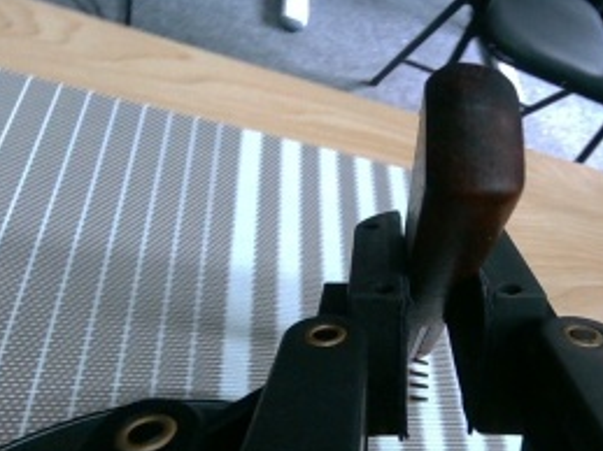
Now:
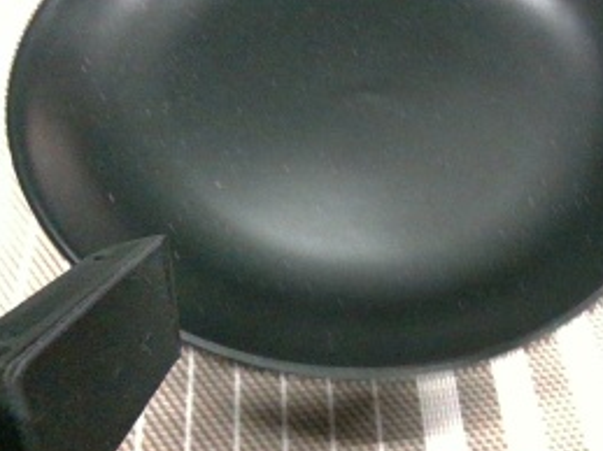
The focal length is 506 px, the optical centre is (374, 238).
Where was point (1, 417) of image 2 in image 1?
on the gripper
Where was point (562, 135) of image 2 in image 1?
out of view
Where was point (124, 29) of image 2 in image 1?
out of view
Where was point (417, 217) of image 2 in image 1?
out of view
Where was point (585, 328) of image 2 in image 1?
out of view
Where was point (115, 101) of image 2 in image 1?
out of view
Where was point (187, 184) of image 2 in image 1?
out of view
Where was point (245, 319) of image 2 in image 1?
out of view
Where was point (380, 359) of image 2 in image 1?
out of view
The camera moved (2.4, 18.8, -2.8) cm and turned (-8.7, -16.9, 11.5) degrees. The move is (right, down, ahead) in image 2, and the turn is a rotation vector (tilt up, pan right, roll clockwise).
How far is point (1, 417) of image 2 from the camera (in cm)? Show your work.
Match in image 1: it moves with the camera, so can't triangulate
Depth by eye ≈ 5.4 cm
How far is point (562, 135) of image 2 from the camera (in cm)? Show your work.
Match in image 1: out of view, so can't triangulate
Depth by eye ≈ 17.5 cm
